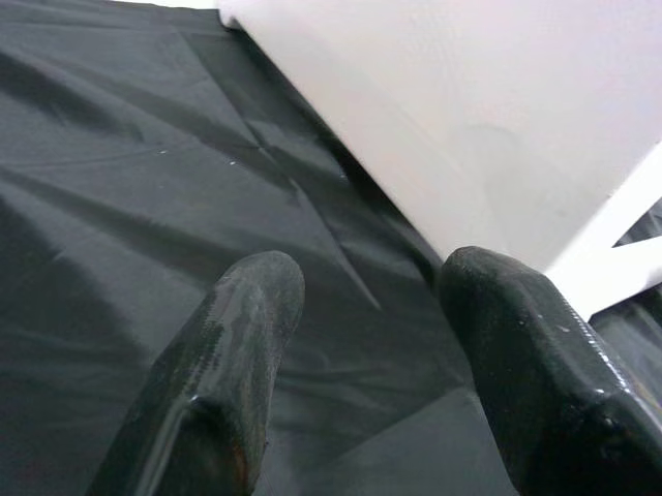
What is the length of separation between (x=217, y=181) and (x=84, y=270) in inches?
3.97

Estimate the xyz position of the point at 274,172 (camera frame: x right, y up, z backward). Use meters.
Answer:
(-0.044, 0.053, -0.300)

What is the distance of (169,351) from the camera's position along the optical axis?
0.065m

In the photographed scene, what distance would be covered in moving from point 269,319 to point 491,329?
0.131ft

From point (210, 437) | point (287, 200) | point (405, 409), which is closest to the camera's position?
point (210, 437)

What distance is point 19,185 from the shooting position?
224mm

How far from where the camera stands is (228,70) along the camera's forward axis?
38.7 cm

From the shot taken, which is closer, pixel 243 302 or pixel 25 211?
pixel 243 302

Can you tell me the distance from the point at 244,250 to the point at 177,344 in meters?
0.177

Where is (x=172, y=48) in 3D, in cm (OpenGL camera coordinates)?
(-15.1, 18.3, -38.4)

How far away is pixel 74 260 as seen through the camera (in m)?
0.205

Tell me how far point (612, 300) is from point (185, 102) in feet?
1.127

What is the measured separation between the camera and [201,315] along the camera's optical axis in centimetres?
6.9

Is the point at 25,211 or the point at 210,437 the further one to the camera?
the point at 25,211

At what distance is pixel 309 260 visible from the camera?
9.74 inches

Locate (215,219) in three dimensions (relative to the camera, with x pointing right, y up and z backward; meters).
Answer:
(-0.072, 0.016, -0.252)

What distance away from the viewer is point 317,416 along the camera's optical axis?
0.181 m

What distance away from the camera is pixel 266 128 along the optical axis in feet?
1.102

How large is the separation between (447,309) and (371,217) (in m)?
0.198

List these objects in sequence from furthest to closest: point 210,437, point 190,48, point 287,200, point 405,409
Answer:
point 190,48 > point 287,200 > point 405,409 > point 210,437

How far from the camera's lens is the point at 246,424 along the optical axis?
6.4 centimetres

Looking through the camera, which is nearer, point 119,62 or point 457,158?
point 457,158

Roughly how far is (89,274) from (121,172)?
0.079 meters
